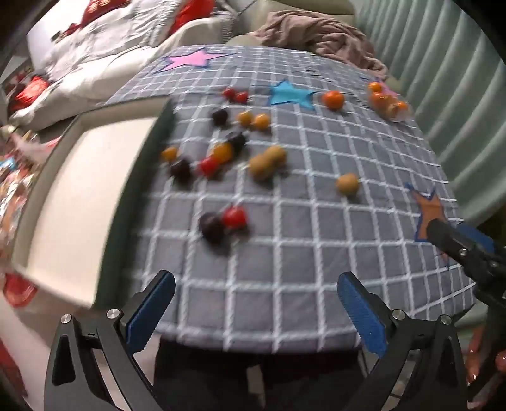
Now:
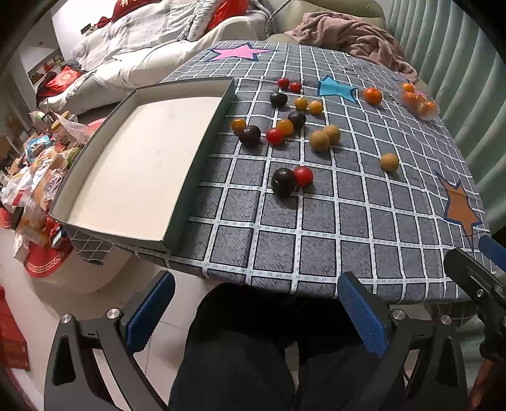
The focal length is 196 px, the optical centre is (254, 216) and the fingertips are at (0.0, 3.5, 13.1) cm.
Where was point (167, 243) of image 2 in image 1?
[99, 306]
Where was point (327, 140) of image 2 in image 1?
[270, 166]
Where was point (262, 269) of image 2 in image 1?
[193, 329]
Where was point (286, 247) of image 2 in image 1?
[216, 303]
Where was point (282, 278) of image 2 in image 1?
[213, 338]
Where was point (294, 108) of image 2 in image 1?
[238, 125]
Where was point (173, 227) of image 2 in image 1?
[103, 290]
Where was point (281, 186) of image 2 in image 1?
[208, 234]
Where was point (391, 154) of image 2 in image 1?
[349, 174]
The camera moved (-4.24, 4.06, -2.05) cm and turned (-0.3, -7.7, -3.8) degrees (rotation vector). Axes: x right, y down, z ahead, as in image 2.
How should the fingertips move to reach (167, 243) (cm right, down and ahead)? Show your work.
Match in image 1: (99, 306)
Lens distortion: too large to triangulate
Depth: about 14.3 cm
Right of the camera: about -6.9 cm
Down from the camera: about 2.2 cm
From the fingertips = (right, down, depth) - fingertips = (-6.9, 2.2, 14.3) - (0.0, 3.5, 13.1) = (-6.9, -1.3, 1.2) cm
Is that point where the fingertips would close? no
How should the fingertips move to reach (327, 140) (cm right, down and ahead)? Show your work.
Match in image 1: (270, 166)
Lens distortion: too large to triangulate
Depth: about 20.6 cm
Right of the camera: about 8.5 cm
Down from the camera: about -8.8 cm
From the fingertips = (right, down, depth) - fingertips = (8.5, -8.8, 20.6) - (0.0, 3.5, 13.1) = (8.5, -12.3, 7.5) cm
Is that point where the fingertips would close? no
